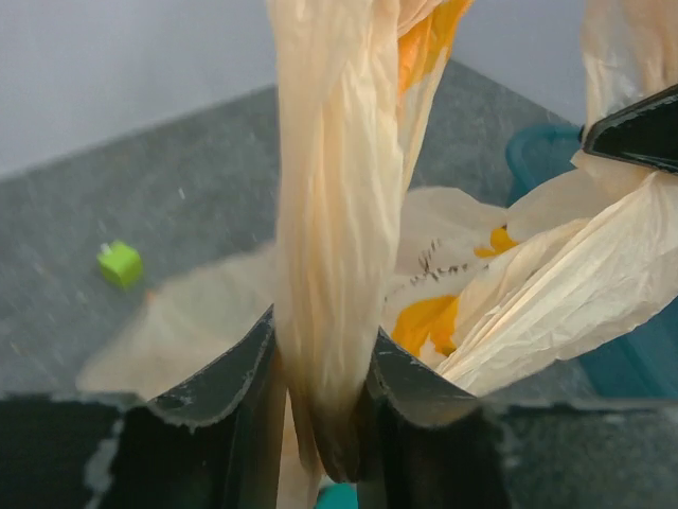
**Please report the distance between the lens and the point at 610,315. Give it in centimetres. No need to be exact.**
18 centimetres.

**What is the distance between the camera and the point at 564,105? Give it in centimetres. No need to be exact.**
I'd say 73 centimetres.

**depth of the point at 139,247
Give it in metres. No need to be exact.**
0.42 metres from the camera.

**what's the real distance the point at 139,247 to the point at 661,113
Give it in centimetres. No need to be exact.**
About 40 centimetres apart.

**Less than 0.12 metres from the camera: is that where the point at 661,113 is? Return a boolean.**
false

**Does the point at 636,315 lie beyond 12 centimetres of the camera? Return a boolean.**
true

